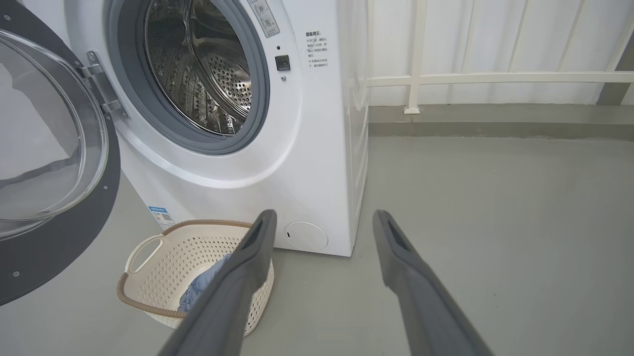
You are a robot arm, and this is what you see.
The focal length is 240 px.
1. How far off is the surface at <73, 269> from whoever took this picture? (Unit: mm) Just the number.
706
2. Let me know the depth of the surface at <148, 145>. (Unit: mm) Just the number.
564
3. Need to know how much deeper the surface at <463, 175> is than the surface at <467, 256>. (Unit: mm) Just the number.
259
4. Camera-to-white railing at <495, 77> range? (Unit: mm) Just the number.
999
